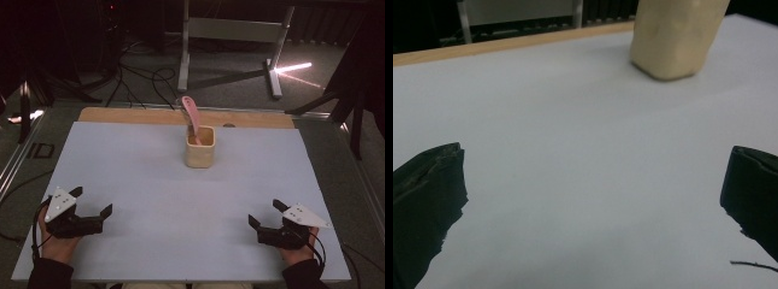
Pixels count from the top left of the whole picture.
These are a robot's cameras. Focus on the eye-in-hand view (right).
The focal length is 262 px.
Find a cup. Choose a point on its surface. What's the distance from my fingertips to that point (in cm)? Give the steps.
Where the fingertips would meet: pixel (590, 162), depth ~ 11.4 cm
Cup: pixel (676, 38), depth ~ 30.1 cm
Ahead = object depth - fingertip depth = 30.1 - 11.4 = 18.7 cm
Right of the fingertips ~ 11.5 cm
Down from the fingertips ~ -13.1 cm
Total distance = sqrt(ahead**2 + right**2 + down**2) = sqrt(18.7**2 + 11.5**2 + (-13.1)**2) = 25.6 cm
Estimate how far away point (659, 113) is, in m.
0.290
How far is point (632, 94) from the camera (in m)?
0.317
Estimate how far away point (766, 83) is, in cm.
35.6
